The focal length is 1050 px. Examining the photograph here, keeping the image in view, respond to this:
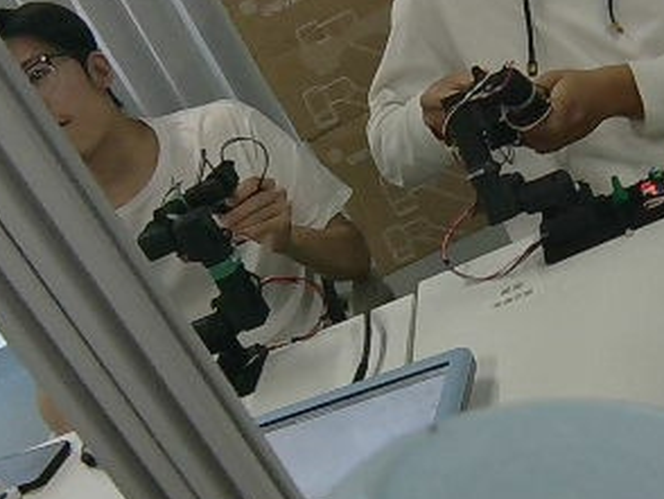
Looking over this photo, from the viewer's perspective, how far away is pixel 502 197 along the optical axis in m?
1.122

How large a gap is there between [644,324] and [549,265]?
0.198 meters

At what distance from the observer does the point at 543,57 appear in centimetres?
142.2

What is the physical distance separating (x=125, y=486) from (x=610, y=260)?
689 mm

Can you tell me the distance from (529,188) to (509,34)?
1.287 ft

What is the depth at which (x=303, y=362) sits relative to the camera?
1.204m

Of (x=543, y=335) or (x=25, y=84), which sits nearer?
(x=25, y=84)

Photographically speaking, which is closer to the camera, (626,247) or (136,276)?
(136,276)

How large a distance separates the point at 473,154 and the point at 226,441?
2.385ft

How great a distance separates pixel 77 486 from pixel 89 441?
0.783 metres

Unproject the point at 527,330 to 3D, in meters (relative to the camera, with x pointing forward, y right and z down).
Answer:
(1.025, 0.192, 0.081)

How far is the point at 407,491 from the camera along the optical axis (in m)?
0.122

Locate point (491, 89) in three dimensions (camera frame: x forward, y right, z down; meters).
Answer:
(1.161, 0.177, -0.179)

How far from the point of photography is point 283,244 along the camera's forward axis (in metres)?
1.504

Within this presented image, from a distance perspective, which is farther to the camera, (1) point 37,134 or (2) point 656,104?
(2) point 656,104

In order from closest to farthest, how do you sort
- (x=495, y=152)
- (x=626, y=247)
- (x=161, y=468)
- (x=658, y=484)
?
(x=658, y=484) < (x=161, y=468) < (x=626, y=247) < (x=495, y=152)

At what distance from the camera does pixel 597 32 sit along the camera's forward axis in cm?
139.8

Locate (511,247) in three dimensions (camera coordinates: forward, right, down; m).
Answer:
(1.199, 0.206, -0.002)

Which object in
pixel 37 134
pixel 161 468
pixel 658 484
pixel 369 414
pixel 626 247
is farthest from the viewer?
pixel 626 247

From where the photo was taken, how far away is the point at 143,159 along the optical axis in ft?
5.121

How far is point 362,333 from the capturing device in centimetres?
119.7

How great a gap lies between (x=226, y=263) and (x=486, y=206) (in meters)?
0.314

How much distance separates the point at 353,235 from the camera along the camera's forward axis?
62.22 inches
